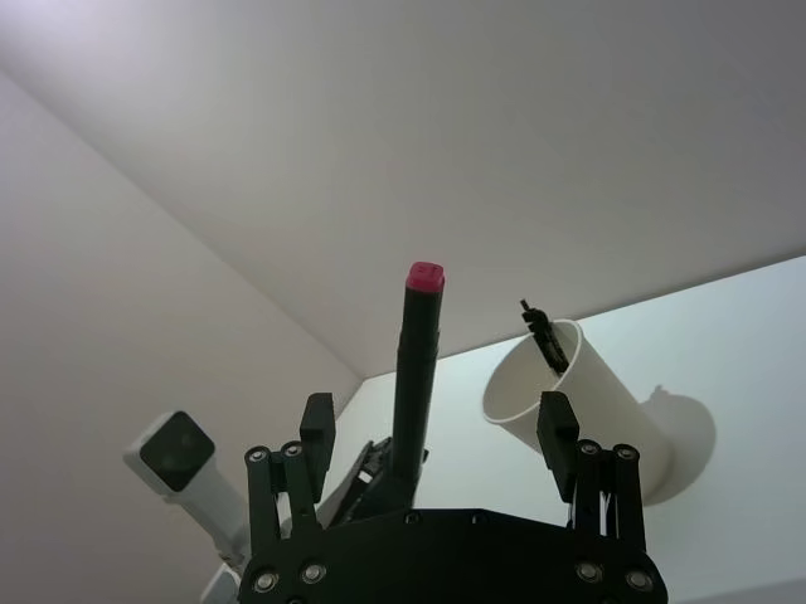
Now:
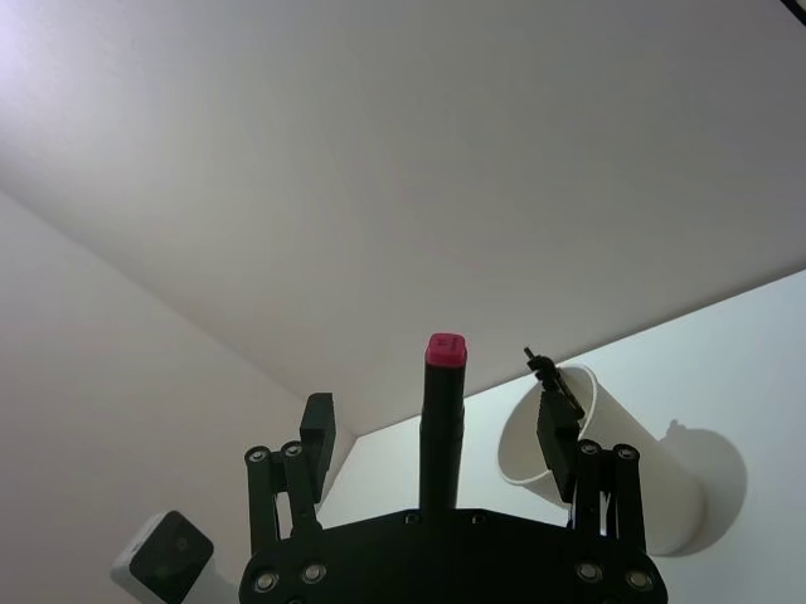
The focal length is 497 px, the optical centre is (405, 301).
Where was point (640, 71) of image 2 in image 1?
[672, 32]
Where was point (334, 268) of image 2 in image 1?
[353, 210]
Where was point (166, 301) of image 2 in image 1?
[191, 229]
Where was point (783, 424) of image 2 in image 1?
[759, 397]
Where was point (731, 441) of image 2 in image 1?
[708, 408]
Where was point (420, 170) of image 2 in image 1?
[444, 118]
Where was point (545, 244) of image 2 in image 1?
[560, 204]
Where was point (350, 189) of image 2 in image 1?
[375, 131]
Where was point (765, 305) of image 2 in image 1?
[767, 284]
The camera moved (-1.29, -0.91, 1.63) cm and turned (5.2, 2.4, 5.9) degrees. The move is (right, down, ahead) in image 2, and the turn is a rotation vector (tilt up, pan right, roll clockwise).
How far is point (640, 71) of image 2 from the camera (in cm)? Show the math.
In image 1: (672, 32)
Lens distortion: small
Without the rotation = (672, 32) rotated by (-5.2, -2.4, -5.9) degrees = (610, 69)
Parallax in x = 610 − 640 = -30 px
Pixels from centre = 610 − 405 = 205 px
Depth = (focal length × move right − pixels from centre × move ahead) / parallax = (497 × (-1.29) − 205 × 1.63) / (-30) = (-641.13 − 334.15) / (-30) = -975.28 / (-30) = 32.5 cm
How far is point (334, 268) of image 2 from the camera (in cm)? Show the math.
In image 1: (353, 210)
Lens distortion: small
Without the rotation = (353, 210) rotated by (-5.2, -2.4, -5.9) degrees = (326, 262)
Parallax in x = 326 − 334 = -8 px, too small to triangulate
Depth by eye ≈ 64.5 cm
